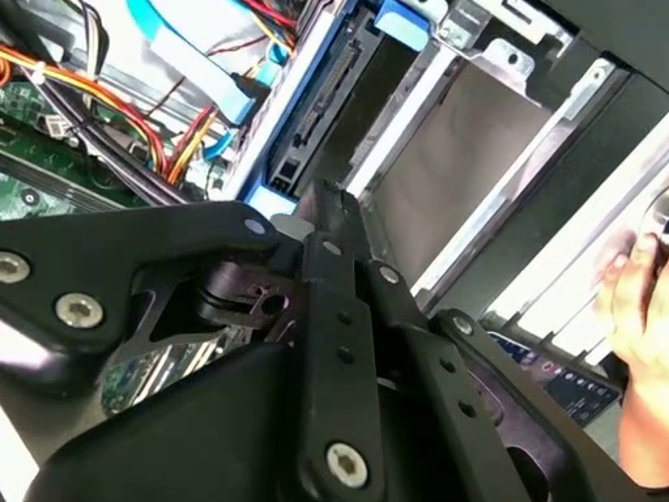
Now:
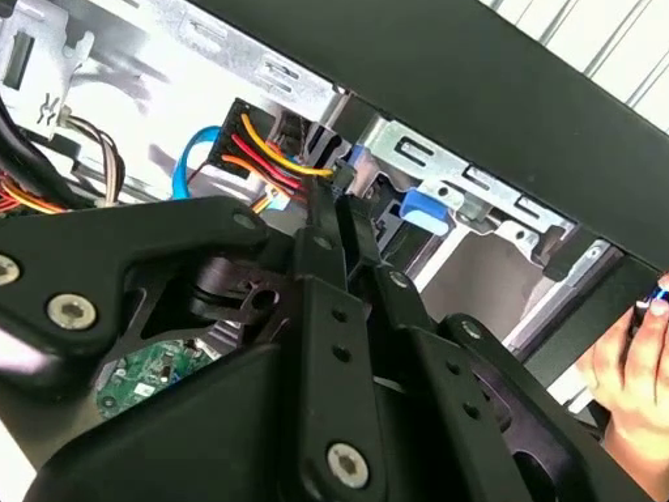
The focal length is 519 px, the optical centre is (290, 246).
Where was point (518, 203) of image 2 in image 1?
[506, 2]
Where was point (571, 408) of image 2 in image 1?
[587, 358]
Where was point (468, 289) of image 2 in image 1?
[467, 175]
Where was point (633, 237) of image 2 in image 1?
[641, 47]
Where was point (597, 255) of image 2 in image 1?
[601, 79]
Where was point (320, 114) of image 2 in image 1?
out of view
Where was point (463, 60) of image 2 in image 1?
out of view
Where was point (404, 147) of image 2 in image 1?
out of view
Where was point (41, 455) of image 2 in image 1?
on the gripper
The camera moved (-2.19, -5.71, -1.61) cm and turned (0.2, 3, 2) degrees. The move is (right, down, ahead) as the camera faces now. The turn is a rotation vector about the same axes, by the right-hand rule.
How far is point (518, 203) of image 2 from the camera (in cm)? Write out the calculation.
Same point in image 1: (506, 2)
Lens distortion: small
With the camera's turn undone = (506, 2) rotated by (-0.2, -3, -2) degrees = (466, 2)
Disparity in y = 2 - 203 = -201 px
Pixels from centre = 2 - 246 = -244 px
Depth = (focal length * move down - pixels from centre * move ahead) / disparity = (519 * (-5.71) - (-244) * (-1.61)) / (-201) = (-2963.49 - 392.84) / (-201) = -3356.33 / (-201) = 16.7 cm
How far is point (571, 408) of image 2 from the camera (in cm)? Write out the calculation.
Same point in image 1: (587, 358)
Lens distortion: small
With the camera's turn undone = (587, 358) rotated by (-0.2, -3, -2) degrees = (556, 347)
Disparity in y = 347 - 408 = -61 px
Pixels from centre = 347 - 246 = 101 px
Depth = (focal length * move down - pixels from centre * move ahead) / disparity = (519 * (-5.71) - 101 * (-1.61)) / (-61) = (-2963.49 - (-162.61)) / (-61) = -2800.88 / (-61) = 45.9 cm
